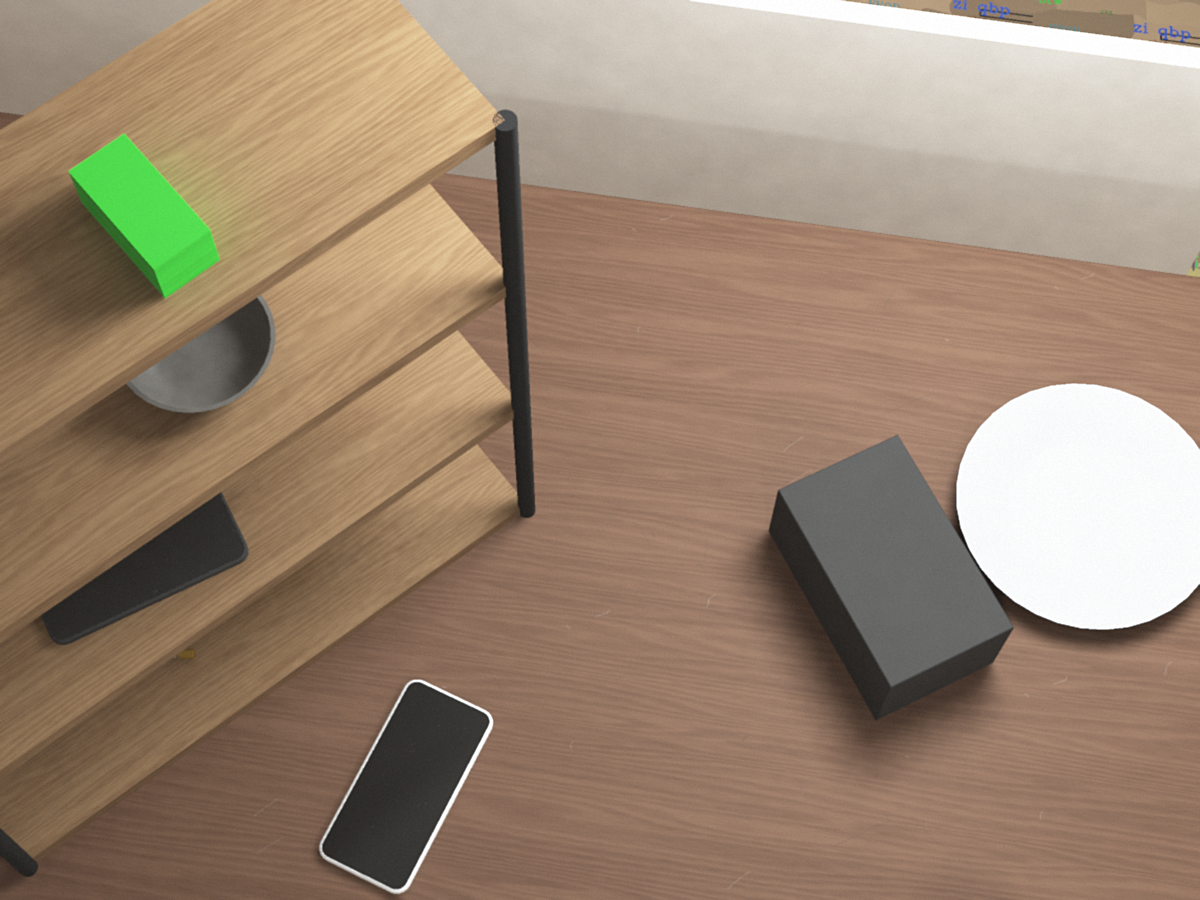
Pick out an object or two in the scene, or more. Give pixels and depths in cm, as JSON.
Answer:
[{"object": "box", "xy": [888, 577], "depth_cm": 164.6}, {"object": "phone", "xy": [406, 786], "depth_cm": 166.0}]

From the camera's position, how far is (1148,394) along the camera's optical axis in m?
1.812

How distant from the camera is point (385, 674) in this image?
170.5cm

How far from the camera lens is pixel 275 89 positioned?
1217 mm

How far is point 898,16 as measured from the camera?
6.044ft

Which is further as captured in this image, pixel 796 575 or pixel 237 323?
pixel 796 575

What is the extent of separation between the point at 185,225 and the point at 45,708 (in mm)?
478

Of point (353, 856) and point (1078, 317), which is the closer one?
point (353, 856)

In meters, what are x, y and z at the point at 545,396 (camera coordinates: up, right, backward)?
(0.046, -0.047, -1.805)

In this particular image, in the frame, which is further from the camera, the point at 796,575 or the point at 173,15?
the point at 173,15

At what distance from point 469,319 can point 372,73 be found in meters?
0.219

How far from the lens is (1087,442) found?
5.867 ft

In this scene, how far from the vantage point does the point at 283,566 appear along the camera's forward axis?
1.517 meters

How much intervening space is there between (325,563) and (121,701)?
196 mm

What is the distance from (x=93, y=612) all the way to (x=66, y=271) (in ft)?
1.294

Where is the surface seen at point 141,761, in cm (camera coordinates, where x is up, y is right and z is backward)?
(-24.5, -36.1, -166.0)

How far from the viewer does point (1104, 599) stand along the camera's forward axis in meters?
1.726

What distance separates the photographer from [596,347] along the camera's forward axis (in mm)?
1824
